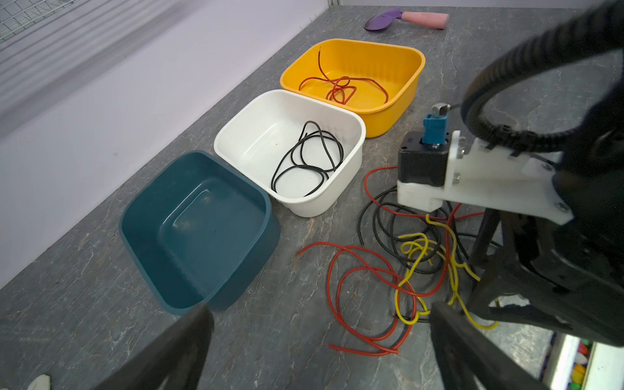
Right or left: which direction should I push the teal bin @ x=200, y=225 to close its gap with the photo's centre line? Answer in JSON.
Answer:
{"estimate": "right"}
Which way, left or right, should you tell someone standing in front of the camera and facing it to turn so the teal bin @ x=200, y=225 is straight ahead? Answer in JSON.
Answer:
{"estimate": "right"}
